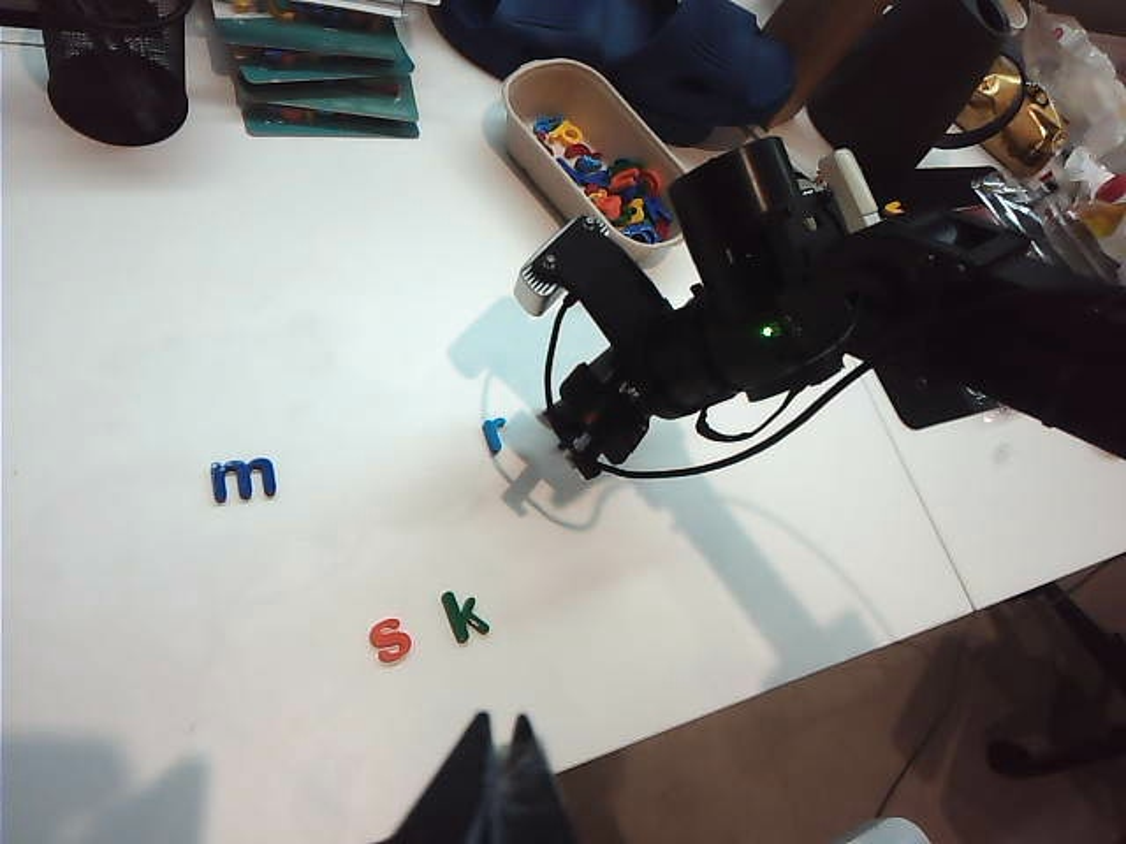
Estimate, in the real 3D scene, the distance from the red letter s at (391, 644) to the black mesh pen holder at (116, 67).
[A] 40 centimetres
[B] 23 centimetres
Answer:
[A]
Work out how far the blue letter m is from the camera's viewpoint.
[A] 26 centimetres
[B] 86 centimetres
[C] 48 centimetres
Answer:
[C]
